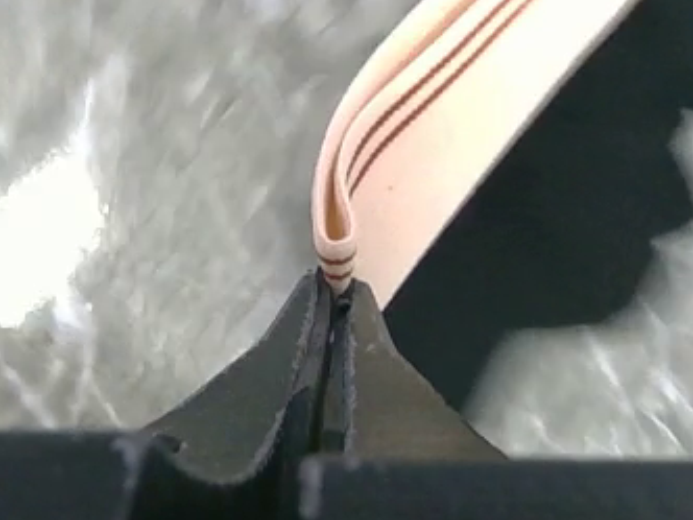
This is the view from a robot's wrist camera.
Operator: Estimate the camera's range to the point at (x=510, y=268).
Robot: Looks like 31.8 cm.
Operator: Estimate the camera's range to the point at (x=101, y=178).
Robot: Looks like 29.0 cm.
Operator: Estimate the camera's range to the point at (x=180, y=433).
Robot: Looks like 8.1 cm.
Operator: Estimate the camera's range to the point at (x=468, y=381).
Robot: Looks like 31.9 cm.
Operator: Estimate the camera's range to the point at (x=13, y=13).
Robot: Looks like 28.1 cm.
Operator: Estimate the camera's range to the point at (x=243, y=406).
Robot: Looks like 8.9 cm.
